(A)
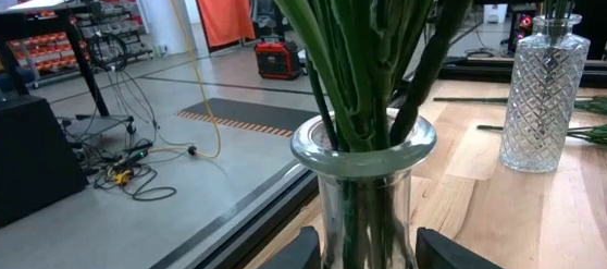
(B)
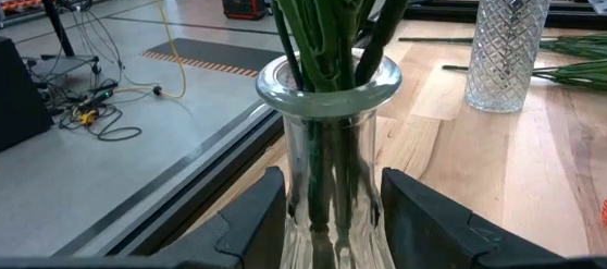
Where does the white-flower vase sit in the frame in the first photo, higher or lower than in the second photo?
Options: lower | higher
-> lower
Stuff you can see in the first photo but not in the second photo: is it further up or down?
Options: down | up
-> up
